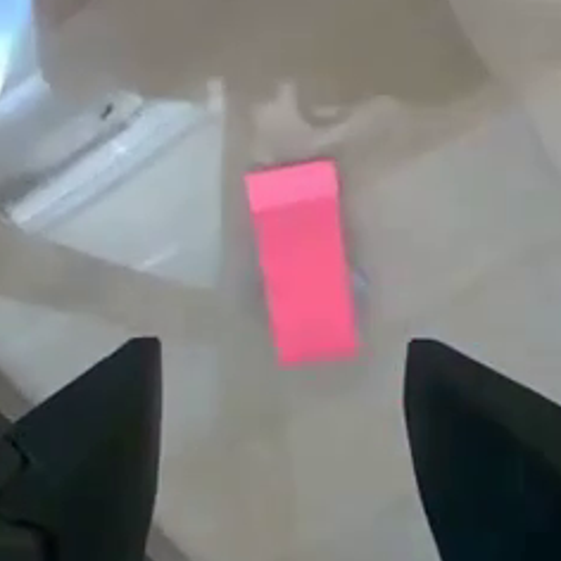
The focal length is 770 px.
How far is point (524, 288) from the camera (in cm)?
20.5
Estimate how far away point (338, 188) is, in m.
0.19
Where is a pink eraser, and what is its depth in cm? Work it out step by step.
Pixel: (293, 191)
Endpoints: (263, 268), (346, 258)
Size in pixels = √((346 − 263)² + (268 − 258)²) = 84 px
Physical size ≈ 2.2 cm
Depth = focal length × physical size / size in pixels = 770 × 2.2 / 84 = 20.2 cm
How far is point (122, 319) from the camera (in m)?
0.21
